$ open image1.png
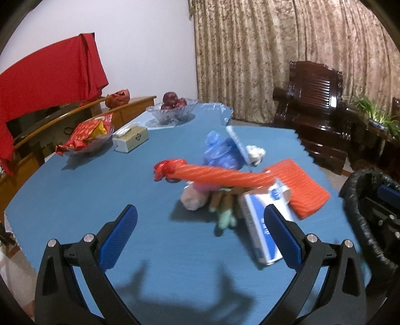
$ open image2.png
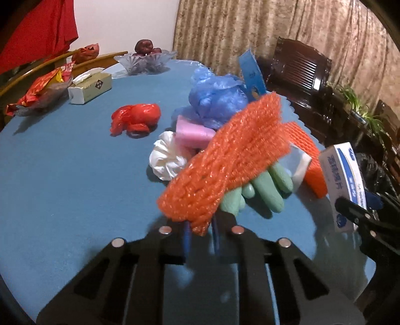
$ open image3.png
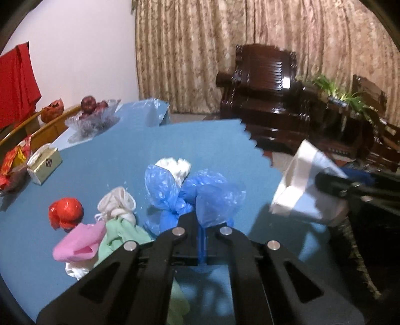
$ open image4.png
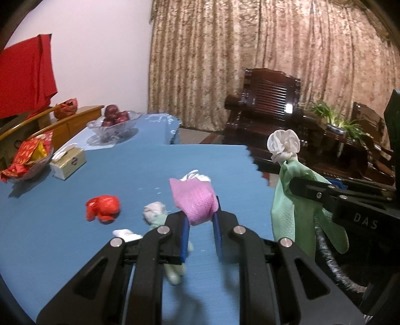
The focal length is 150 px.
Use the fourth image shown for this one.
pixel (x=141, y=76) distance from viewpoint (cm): 203.4
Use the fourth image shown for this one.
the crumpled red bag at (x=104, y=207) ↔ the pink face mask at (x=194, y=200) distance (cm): 23.1
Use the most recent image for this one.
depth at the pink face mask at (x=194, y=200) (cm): 10.4
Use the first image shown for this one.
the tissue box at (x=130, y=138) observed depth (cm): 49.0
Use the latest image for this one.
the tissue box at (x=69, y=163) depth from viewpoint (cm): 34.3
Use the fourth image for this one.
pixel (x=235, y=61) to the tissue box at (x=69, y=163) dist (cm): 208.8
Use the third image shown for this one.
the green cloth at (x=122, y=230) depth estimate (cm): 12.8
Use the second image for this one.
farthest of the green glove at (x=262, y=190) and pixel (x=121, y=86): pixel (x=121, y=86)
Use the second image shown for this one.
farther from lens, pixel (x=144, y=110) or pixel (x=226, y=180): pixel (x=144, y=110)
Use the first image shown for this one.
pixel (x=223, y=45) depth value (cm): 182.7
